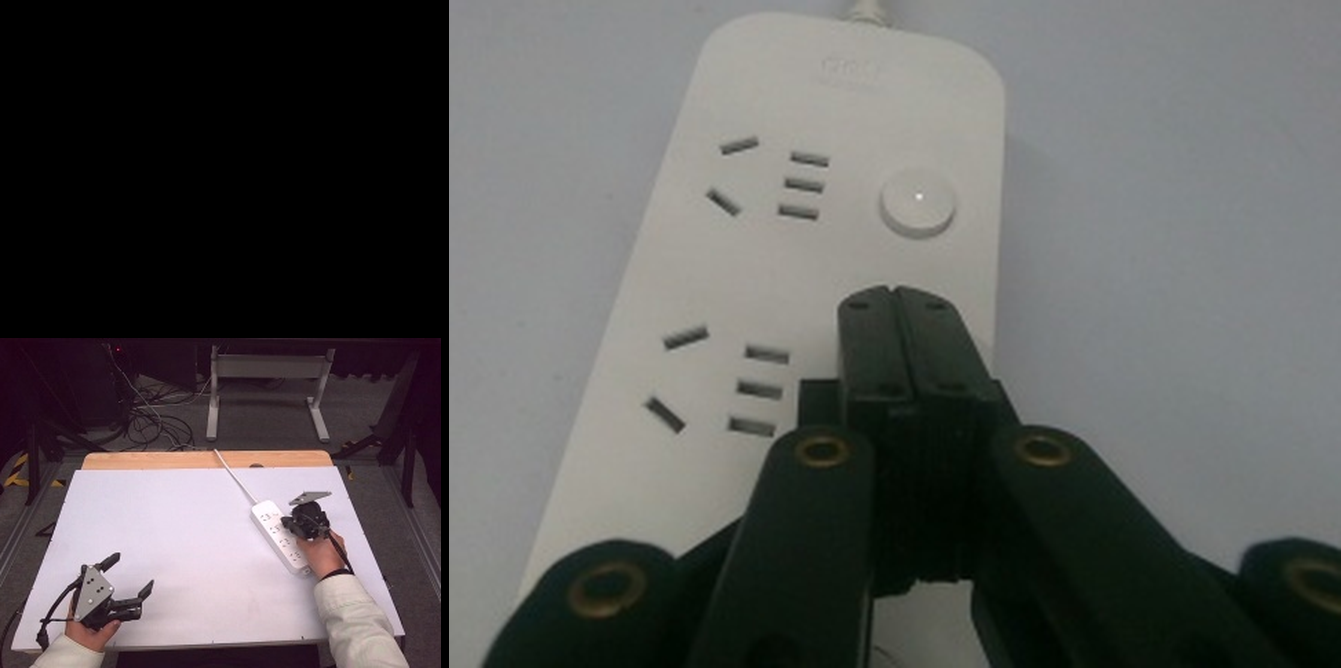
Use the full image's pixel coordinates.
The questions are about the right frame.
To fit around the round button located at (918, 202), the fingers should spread 1.4 centimeters.
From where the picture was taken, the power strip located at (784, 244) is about 12.2 centimeters away.
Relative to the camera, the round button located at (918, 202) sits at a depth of 12.6 centimeters.
